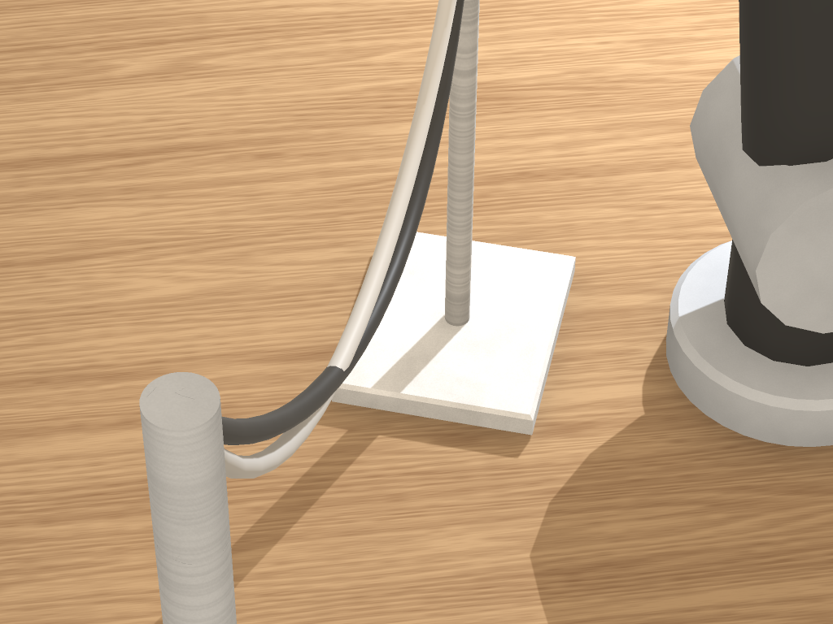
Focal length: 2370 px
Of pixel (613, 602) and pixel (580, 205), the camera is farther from pixel (580, 205).
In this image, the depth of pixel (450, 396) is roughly 124 centimeters.
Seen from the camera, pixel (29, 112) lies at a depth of 143 centimeters.
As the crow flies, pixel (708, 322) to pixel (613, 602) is 17 centimeters.
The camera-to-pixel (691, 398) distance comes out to 125 centimeters.
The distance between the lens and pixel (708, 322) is 125 centimeters.
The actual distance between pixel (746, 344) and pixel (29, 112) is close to 47 centimeters.
